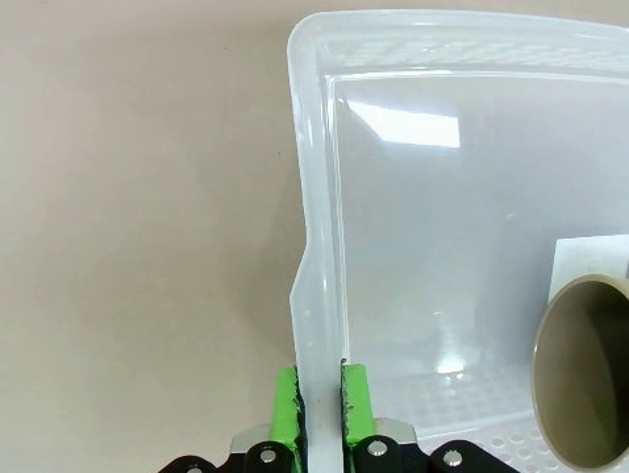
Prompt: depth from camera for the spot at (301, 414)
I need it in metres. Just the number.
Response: 0.121

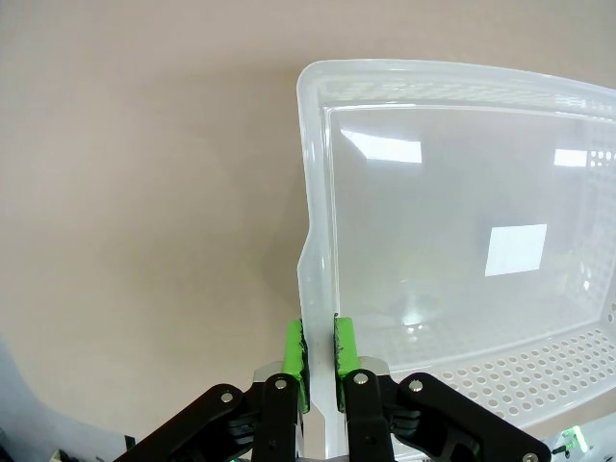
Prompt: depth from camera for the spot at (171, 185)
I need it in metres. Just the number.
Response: 0.225

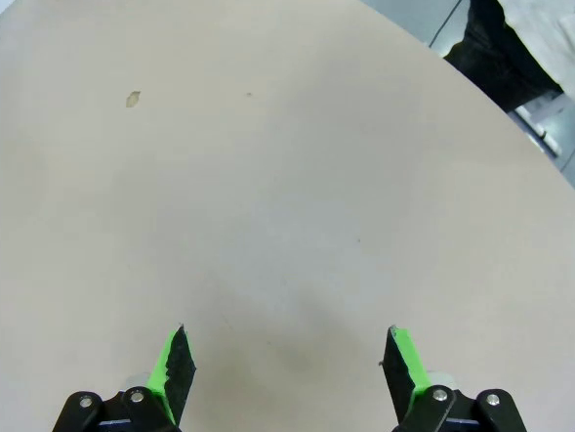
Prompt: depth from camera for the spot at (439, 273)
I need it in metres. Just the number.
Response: 0.272

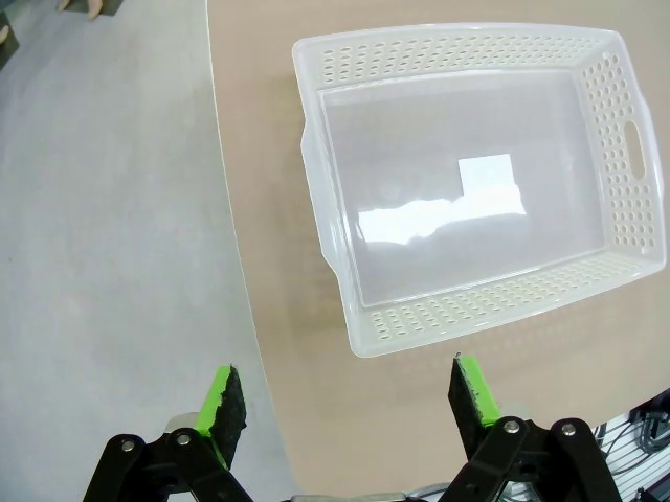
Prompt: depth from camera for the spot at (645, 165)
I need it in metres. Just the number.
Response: 0.239

